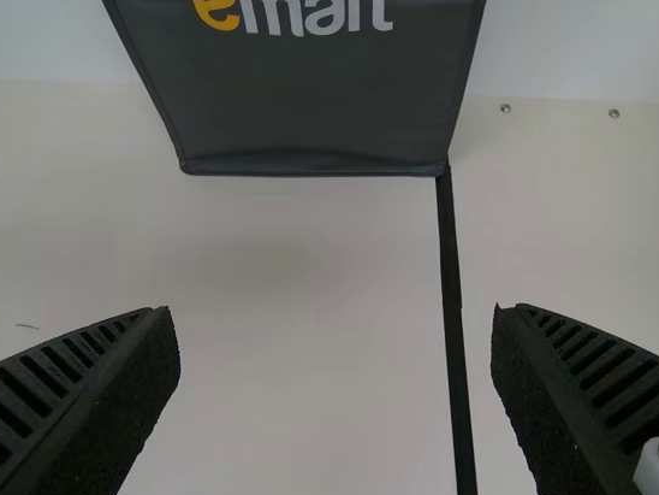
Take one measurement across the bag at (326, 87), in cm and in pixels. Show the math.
Real span ≈ 29.0 cm
Endpoints: (147, 87), (464, 87)
Apparent span = 464 - 147 = 317 px
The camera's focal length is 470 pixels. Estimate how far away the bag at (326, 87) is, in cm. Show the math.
Depth = focal length × real span / apparent span = 470 × 29.0 / 317 = 43.0 cm
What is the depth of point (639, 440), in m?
0.073
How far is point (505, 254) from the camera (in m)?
0.502
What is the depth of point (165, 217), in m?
0.501
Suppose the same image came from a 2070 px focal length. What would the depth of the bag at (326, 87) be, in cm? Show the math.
Depth = focal length × real span / apparent span = 2070 × 29.0 / 317 = 189.4 cm
